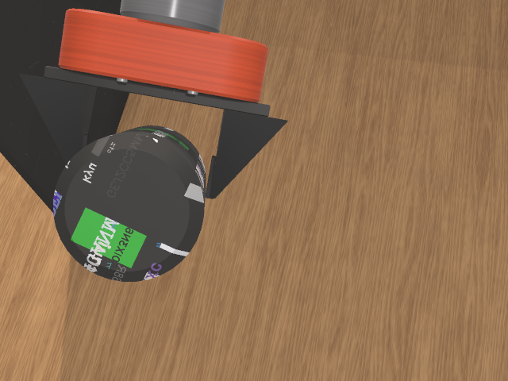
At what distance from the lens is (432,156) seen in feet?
4.775

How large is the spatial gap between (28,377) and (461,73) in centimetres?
110.9

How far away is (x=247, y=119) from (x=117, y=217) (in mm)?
87

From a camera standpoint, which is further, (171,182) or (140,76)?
(140,76)

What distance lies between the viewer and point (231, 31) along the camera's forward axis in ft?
5.427

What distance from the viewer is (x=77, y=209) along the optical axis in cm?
28.3

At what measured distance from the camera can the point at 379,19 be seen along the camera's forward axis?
1627 mm

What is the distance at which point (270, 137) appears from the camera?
34.1 cm

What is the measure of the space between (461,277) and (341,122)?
0.419 metres

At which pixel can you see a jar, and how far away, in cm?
(132, 203), 28.4 cm

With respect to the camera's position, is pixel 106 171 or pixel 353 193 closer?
pixel 106 171

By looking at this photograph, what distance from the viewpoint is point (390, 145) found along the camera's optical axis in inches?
58.15

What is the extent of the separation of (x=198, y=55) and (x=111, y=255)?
0.104m

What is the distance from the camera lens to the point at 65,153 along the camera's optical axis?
0.343 m

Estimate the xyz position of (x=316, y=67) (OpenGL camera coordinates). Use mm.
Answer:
(143, 283, -1585)

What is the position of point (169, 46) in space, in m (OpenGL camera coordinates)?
(-0.040, 0.068, -0.325)

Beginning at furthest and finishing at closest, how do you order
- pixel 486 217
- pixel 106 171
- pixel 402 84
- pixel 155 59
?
pixel 402 84
pixel 486 217
pixel 155 59
pixel 106 171

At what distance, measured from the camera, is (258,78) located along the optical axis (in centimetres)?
33.9
